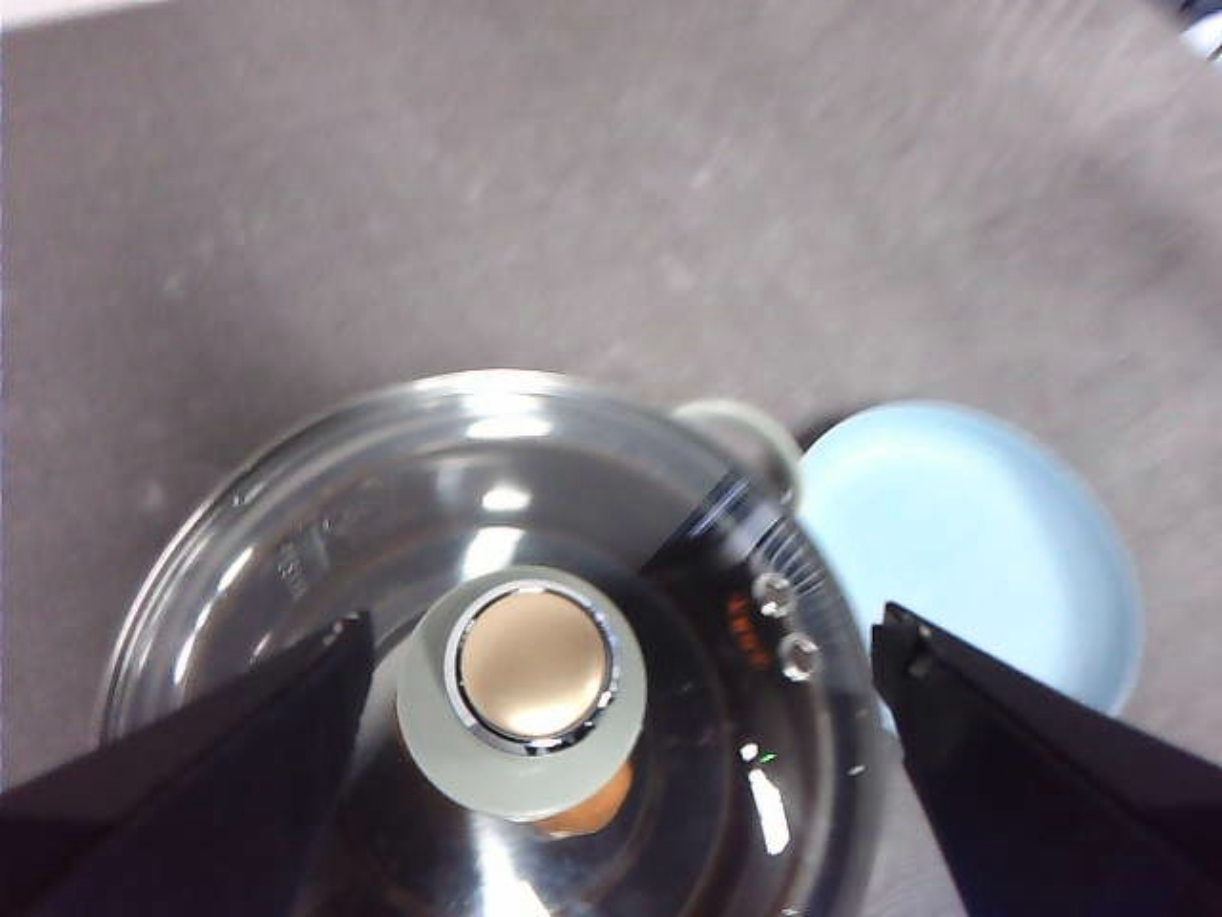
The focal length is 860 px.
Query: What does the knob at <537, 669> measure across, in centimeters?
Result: Just about 3.9cm.
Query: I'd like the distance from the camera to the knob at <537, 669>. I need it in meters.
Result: It's roughly 0.229m from the lens.
